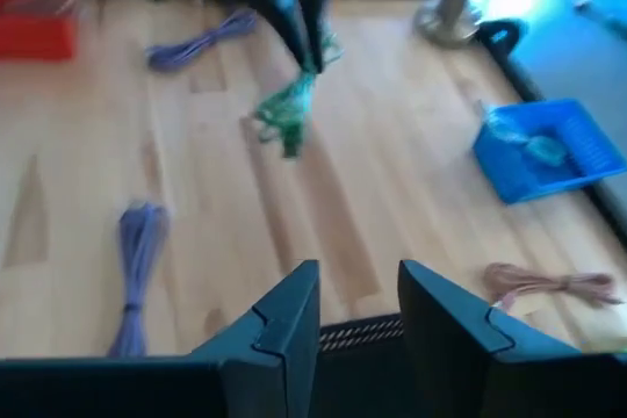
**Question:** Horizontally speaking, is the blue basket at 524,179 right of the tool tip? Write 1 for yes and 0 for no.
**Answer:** 1

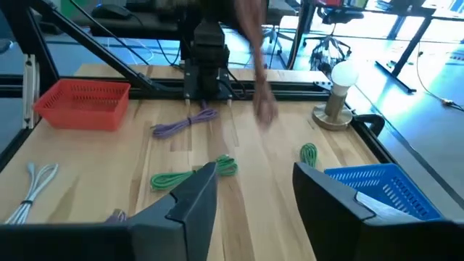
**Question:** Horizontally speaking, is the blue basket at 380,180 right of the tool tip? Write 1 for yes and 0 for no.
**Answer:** 1

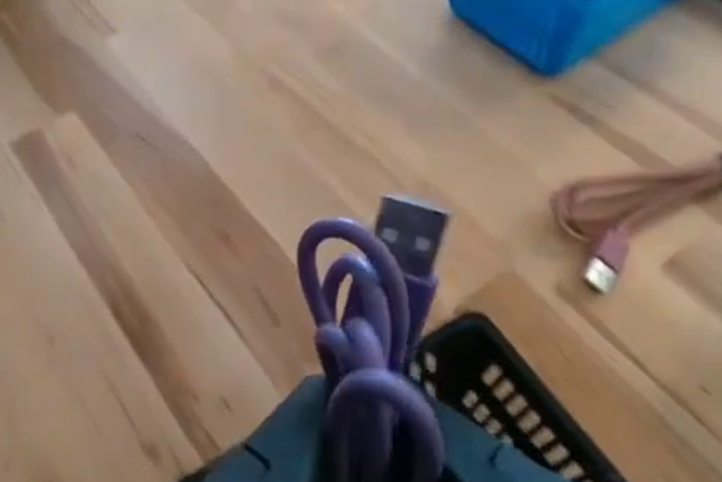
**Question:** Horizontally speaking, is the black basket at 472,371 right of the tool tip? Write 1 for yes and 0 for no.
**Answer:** 1

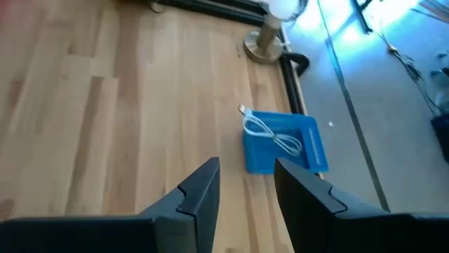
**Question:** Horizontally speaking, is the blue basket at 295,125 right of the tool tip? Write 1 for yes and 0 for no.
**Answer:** 1

